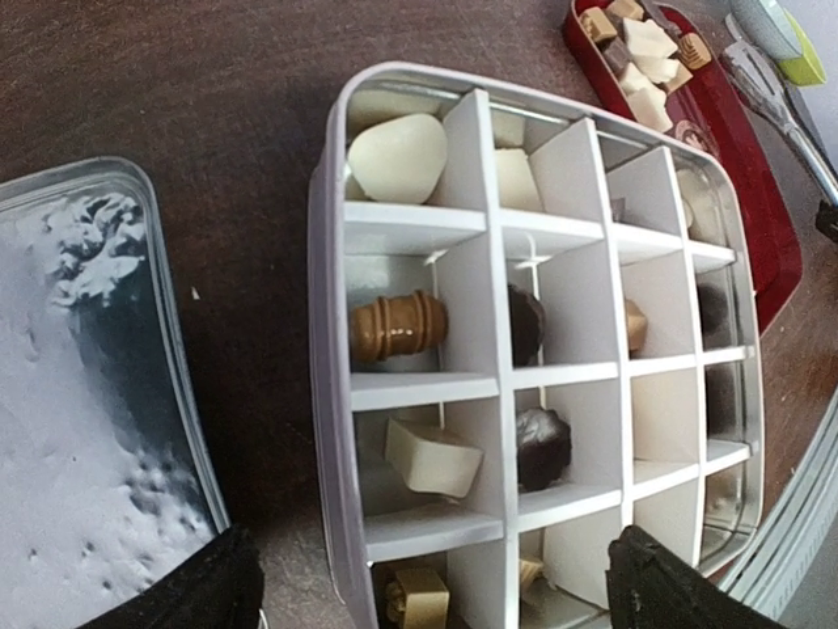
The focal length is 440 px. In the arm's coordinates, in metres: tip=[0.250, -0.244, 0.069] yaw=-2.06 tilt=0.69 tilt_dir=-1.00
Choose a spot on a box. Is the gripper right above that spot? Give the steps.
Box: pixel (331, 395)
Where the gripper would land: (417, 541)
Error right in the image ≈ -0.021 m
Error up in the image ≈ 0.037 m
Image right, in the arm's axes = (cos(yaw), sin(yaw)) = (cos(-2.06), sin(-2.06)) = (-0.470, -0.883)
Image up, in the arm's axes = (-sin(yaw), cos(yaw)) = (0.883, -0.470)
Move = error right * image right + error up * image up = -0.021 * (-0.470, -0.883) + 0.037 * (0.883, -0.470) = (0.043, 0.001) m
Target = tip + move = (0.250, -0.244) + (0.043, 0.001) = (0.293, -0.243) m
Length of the move = sqrt(0.043^2 + 0.001^2) = 0.043 m
Lined up (within 0.02 m)? 0.043 >= 0.02, so no
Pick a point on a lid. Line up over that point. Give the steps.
Lid: pixel (79, 395)
Where the gripper would land: (417, 541)
Error right in the image ≈ -0.105 m
Error up in the image ≈ 0.034 m
Image right, in the arm's axes = (cos(yaw), sin(yaw)) = (cos(-2.06), sin(-2.06)) = (-0.470, -0.883)
Image up, in the arm's axes = (-sin(yaw), cos(yaw)) = (0.883, -0.470)
Move = error right * image right + error up * image up = -0.105 * (-0.470, -0.883) + 0.034 * (0.883, -0.470) = (0.079, 0.077) m
Target = tip + move = (0.250, -0.244) + (0.079, 0.077) = (0.329, -0.167) m
Length of the move = sqrt(0.079^2 + 0.077^2) = 0.110 m
Lined up to begin with (within 0.02 m)? 0.110 >= 0.02, so no
